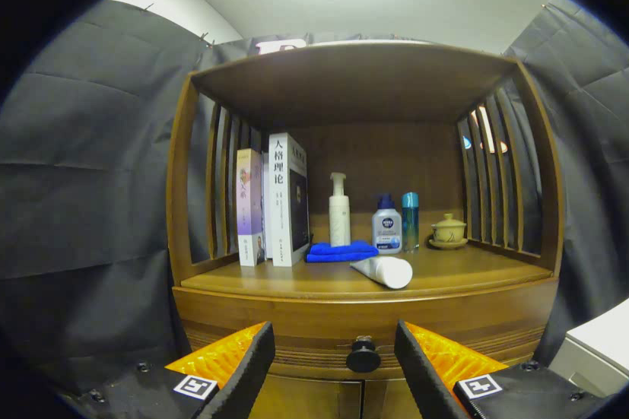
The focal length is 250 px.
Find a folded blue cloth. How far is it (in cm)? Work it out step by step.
Location: (339, 251)
Endpoints: (307, 253), (378, 250)
Size in pixels = sqrt((378 - 307)^2 + (253 - 250)^2) = 71 px
Real size ≈ 13.3 cm
Distance from the camera = focal length * real size / size in pixels = 250 * 13.3 / 71 = 46.8 cm
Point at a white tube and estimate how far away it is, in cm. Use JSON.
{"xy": [384, 271], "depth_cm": 27.8}
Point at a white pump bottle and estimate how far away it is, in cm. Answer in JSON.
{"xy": [339, 211], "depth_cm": 51.6}
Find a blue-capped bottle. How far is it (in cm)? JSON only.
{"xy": [385, 226], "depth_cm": 50.3}
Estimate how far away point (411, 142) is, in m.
0.612
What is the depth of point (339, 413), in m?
0.266
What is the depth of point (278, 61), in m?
0.301
